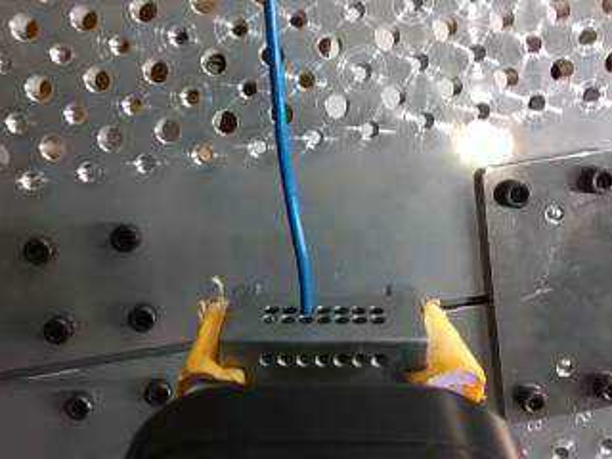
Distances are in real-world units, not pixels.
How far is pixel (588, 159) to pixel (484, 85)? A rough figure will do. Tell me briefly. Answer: 5 cm
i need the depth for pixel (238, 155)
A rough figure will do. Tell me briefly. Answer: Roughly 21 cm.
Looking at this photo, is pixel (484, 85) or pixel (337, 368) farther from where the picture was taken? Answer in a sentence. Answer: That's pixel (484, 85).
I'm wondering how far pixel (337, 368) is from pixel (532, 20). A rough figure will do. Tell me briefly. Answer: About 15 cm, straight-line.
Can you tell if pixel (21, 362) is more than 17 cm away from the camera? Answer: yes
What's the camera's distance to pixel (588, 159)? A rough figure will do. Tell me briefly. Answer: Around 21 cm.
